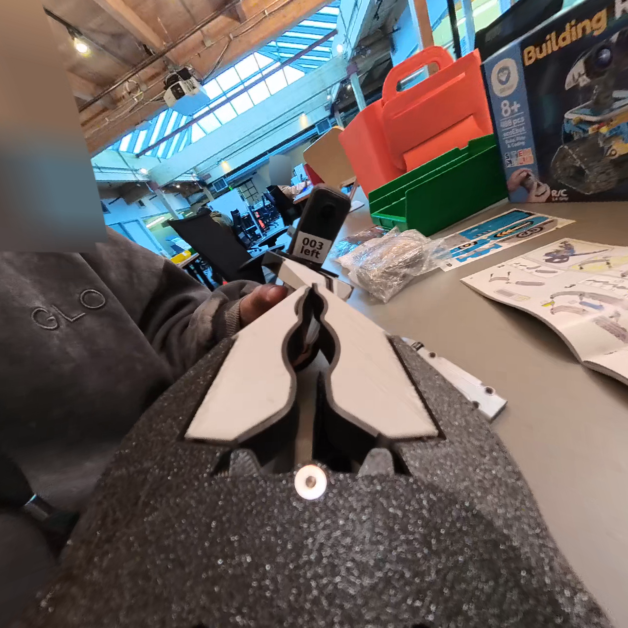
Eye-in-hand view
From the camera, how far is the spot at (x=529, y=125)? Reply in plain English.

I'd estimate 15 in.

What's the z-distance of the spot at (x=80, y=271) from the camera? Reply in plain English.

It's about 11 in away.

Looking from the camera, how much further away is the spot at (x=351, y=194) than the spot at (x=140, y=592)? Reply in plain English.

Close to 44 in.

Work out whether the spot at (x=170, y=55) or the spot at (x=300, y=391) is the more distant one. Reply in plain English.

I'd go with the spot at (x=170, y=55).

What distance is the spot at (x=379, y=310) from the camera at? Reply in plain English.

The spot at (x=379, y=310) sits about 15 in away.

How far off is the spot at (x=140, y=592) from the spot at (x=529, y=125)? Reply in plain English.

Around 23 in, point to point.

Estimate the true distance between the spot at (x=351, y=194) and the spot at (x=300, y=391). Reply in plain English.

Straight line: 42 in.

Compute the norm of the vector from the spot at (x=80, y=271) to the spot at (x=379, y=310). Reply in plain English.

About 14 in apart.

